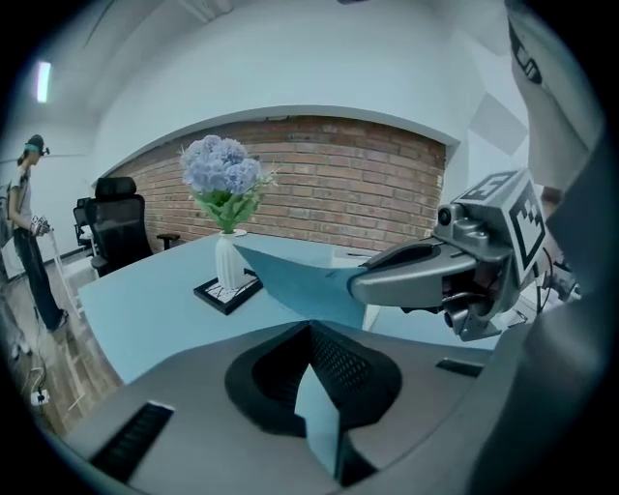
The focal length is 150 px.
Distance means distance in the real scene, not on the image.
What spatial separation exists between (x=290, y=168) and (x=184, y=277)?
2.208ft

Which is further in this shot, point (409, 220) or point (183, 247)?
point (409, 220)

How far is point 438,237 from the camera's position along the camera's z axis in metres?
0.12

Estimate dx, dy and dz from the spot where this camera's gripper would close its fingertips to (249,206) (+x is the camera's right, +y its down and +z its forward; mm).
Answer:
(-113, -128, 129)

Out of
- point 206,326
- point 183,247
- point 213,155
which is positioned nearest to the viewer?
point 213,155

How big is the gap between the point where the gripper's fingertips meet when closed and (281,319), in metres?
0.17

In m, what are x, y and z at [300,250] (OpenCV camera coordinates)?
(-0.038, 0.008, 0.626)

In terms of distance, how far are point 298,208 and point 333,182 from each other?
225 mm

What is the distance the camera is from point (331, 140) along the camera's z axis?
63.4cm

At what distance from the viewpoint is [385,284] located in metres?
0.10

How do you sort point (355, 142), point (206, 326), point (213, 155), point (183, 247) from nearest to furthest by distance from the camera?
1. point (213, 155)
2. point (206, 326)
3. point (183, 247)
4. point (355, 142)

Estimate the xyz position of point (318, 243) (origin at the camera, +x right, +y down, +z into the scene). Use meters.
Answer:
(0.051, -0.031, 0.776)

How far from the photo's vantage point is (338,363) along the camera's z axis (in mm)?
66

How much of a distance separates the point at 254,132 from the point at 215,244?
645 millimetres

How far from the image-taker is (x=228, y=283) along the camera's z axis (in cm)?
29.2

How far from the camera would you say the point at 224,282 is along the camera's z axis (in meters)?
0.29

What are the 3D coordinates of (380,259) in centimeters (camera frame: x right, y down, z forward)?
(7.3, 1.1, 14.1)

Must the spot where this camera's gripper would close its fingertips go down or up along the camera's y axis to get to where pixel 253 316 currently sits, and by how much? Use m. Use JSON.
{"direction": "down", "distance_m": 0.072}

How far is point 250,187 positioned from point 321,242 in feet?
2.00

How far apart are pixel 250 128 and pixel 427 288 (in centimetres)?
100.7

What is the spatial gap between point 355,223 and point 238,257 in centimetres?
61.0

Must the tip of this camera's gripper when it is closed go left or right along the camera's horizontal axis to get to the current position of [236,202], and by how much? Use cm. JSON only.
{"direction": "left", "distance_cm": 12.7}

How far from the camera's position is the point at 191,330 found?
0.608 ft

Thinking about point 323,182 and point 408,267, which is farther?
point 323,182

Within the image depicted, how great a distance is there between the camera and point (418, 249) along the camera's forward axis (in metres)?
0.13

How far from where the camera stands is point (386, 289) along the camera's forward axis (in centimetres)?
9.9

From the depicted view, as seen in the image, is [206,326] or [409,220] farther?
[409,220]
